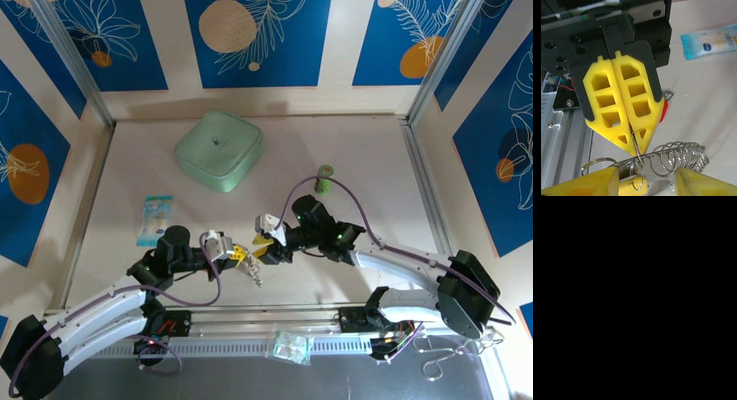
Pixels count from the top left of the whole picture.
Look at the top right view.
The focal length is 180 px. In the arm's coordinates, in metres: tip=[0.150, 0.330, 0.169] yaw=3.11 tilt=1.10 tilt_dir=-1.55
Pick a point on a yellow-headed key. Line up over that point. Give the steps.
Yellow-headed key: pixel (632, 189)
Where the gripper would land: (650, 186)
Gap right in the picture ≈ -0.011 m
Gap up in the picture ≈ -0.001 m
Picture right, in the arm's axes = (cos(yaw), sin(yaw)) = (cos(3.11), sin(3.11)) = (-1.000, 0.032)
Picture up, in the arm's axes = (-sin(yaw), cos(yaw)) = (-0.032, -1.000)
Move = gap right * picture right + gap up * picture up = -0.011 * (-1.000, 0.032) + (-0.001) * (-0.032, -1.000) = (0.011, 0.001) m
Goal = tip + move = (0.150, 0.330) + (0.011, 0.001) = (0.161, 0.331) m
Length of the move = sqrt(0.011^2 + 0.001^2) = 0.011 m
Lined up already (within 0.02 m)? 0.011 < 0.02, so yes
